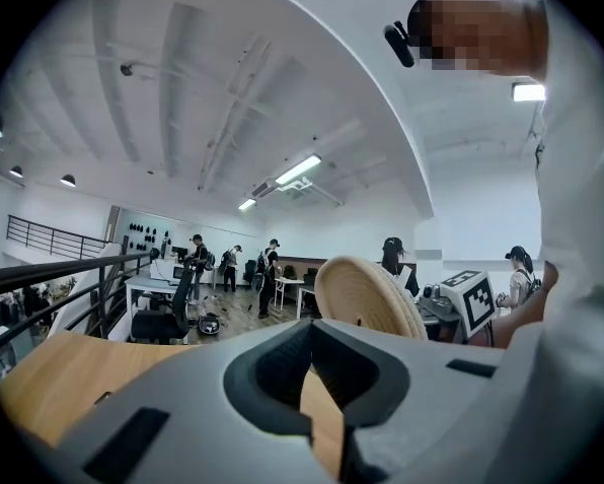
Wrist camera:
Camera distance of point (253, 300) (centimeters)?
I'd say 415cm.
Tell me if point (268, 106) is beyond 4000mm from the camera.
no
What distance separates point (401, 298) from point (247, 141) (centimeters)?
The distance is about 354cm.
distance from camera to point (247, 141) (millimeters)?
Approximately 2718mm.
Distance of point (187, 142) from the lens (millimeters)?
2757mm or so.
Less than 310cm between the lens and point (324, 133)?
yes
